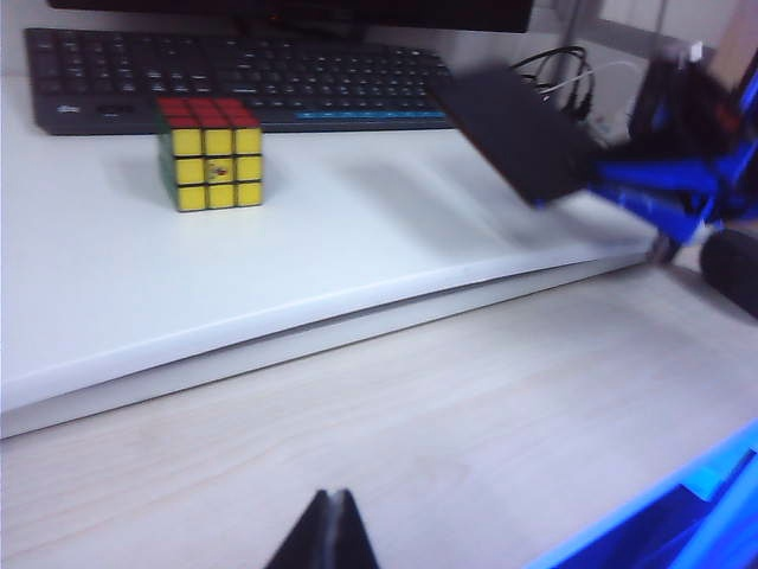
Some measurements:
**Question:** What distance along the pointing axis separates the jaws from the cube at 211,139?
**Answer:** 27.8 cm

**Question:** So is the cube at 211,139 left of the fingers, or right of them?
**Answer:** left

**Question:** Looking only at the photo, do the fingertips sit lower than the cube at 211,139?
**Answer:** yes

